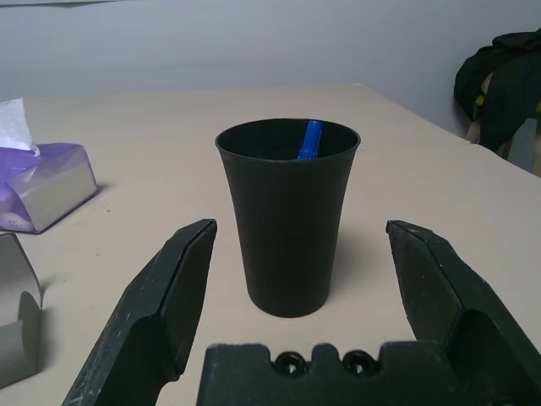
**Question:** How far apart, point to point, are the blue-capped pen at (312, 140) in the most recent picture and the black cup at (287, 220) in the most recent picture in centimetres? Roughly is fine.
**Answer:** roughly 6 centimetres

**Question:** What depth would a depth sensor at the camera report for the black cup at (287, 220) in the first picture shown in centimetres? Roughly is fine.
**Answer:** roughly 18 centimetres

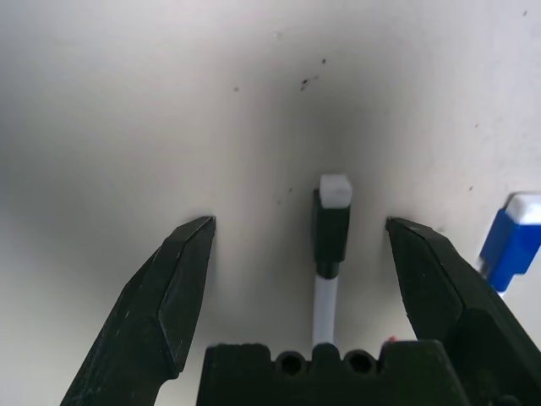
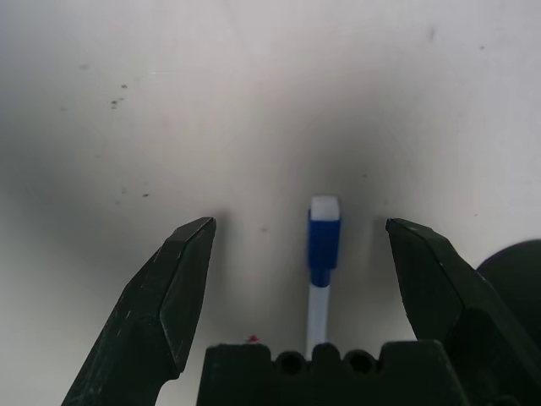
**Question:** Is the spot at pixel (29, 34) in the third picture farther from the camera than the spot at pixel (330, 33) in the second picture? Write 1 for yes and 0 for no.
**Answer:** 1

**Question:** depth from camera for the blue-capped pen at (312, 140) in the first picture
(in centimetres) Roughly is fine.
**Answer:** roughly 21 centimetres

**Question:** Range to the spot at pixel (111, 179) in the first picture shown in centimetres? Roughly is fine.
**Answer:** roughly 43 centimetres

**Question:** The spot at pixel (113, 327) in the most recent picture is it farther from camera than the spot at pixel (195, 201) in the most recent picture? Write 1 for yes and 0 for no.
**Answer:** 0

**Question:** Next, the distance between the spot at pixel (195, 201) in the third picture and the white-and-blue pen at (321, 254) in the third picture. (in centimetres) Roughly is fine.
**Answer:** roughly 6 centimetres

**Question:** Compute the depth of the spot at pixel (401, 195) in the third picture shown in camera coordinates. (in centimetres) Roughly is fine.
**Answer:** roughly 13 centimetres

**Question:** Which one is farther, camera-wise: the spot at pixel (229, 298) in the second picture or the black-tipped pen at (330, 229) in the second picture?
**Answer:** the spot at pixel (229, 298) in the second picture

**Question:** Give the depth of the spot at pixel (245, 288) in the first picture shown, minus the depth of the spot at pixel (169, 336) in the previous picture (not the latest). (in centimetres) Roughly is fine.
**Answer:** 16 centimetres

